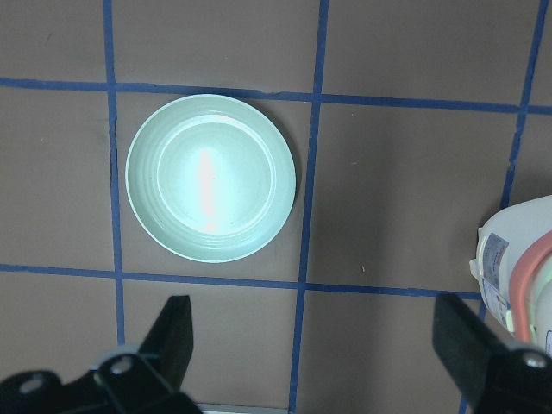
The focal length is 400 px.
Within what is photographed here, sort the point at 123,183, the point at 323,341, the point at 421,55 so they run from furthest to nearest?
the point at 323,341, the point at 123,183, the point at 421,55

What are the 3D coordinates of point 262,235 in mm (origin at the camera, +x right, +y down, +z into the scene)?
(-21, 36, 494)

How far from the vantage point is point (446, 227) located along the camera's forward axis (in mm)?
495

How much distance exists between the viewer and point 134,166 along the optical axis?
47.9cm

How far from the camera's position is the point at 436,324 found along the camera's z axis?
0.142 m

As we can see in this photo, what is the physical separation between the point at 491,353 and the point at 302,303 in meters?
0.420

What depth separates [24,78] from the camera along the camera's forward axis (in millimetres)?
473

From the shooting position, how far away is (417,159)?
1.581 feet

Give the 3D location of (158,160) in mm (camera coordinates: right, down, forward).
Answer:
(-147, -55, 482)

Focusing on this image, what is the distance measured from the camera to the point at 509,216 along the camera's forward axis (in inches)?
17.58

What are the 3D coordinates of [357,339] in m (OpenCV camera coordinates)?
(0.102, 0.175, 0.524)

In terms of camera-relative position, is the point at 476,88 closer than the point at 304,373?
Yes

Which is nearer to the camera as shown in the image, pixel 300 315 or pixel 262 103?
pixel 262 103

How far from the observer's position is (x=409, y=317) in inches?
20.37

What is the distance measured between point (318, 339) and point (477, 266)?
8.50 inches

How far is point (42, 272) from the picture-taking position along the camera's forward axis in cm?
51.7

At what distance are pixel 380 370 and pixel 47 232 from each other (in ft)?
1.541

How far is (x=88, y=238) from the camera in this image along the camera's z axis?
1.664ft

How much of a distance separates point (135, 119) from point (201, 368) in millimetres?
334

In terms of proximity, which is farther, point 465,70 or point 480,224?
point 480,224

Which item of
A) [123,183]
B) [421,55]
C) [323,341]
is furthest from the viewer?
[323,341]

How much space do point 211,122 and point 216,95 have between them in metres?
0.032

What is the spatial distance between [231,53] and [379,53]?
17.2 centimetres
